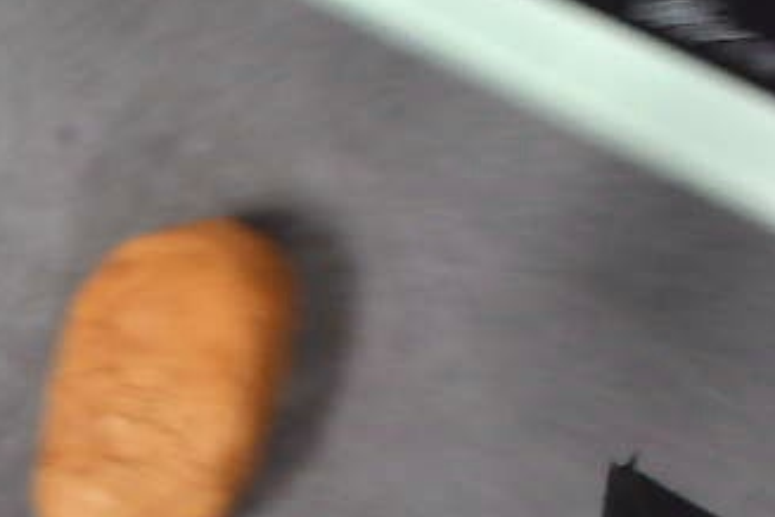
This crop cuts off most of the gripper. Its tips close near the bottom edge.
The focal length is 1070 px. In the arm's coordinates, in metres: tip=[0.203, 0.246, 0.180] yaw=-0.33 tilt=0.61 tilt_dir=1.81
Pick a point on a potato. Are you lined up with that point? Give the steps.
Potato: pixel (162, 399)
Going straight down, the gripper lands at: (450, 450)
Error right in the picture ≈ -0.058 m
Error up in the picture ≈ 0.011 m
Picture right, in the arm's axes = (cos(yaw), sin(yaw)) = (cos(-0.33), sin(-0.33)) = (0.946, -0.324)
Picture up, in the arm's axes = (-sin(yaw), cos(yaw)) = (0.324, 0.946)
Move = error right * picture right + error up * picture up = -0.058 * (0.946, -0.324) + 0.011 * (0.324, 0.946) = (-0.051, 0.029) m
Target = tip + move = (0.203, 0.246) + (-0.051, 0.029) = (0.152, 0.275) m
Length of the move = sqrt((-0.051)^2 + 0.029^2) = 0.059 m
Lined up (within 0.02 m)? 0.059 >= 0.02, so no
